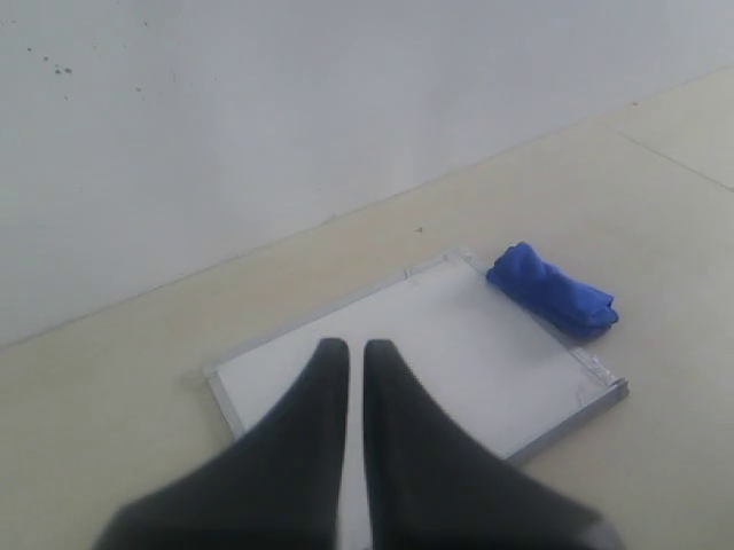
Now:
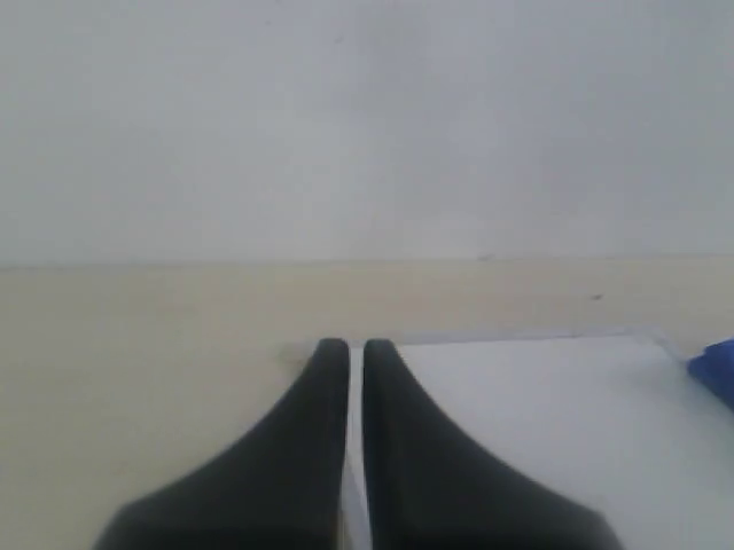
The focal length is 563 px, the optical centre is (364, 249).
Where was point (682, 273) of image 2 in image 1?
[480, 182]
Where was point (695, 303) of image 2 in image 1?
[491, 209]
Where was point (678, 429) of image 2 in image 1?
[485, 332]
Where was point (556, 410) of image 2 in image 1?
[402, 350]
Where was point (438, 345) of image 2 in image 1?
[305, 325]
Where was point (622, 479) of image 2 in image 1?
[452, 389]
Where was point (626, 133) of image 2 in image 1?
[405, 93]
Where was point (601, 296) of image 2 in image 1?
[422, 228]
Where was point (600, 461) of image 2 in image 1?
[436, 380]
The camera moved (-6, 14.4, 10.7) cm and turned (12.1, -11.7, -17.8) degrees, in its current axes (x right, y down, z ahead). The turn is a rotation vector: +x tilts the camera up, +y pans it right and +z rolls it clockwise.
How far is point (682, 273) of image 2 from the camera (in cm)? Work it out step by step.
Match in image 1: (480, 182)
Lens distortion: small
Without the rotation = (480, 182) rotated by (-12.1, 11.7, 17.8) degrees = (604, 360)
Disparity in y = 360 − 273 = 87 px
Pixels from centre = 360 − 249 = 111 px
Depth = (focal length × move down − pixels from centre × move ahead) / disparity = (563 × 14.4 − 111 × 10.7) / 87 = (8107.2 − 1187.7) / 87 = 6919.5 / 87 = 79.5 cm
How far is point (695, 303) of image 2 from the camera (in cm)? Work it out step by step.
Match in image 1: (491, 209)
Lens distortion: small
Without the rotation = (491, 209) rotated by (-12.1, 11.7, 17.8) degrees = (609, 392)
Disparity in y = 392 − 303 = 89 px
Pixels from centre = 392 − 249 = 143 px
Depth = (focal length × move down − pixels from centre × move ahead) / disparity = (563 × 14.4 − 143 × 10.7) / 89 = (8107.2 − 1530.1) / 89 = 6577.1 / 89 = 73.9 cm
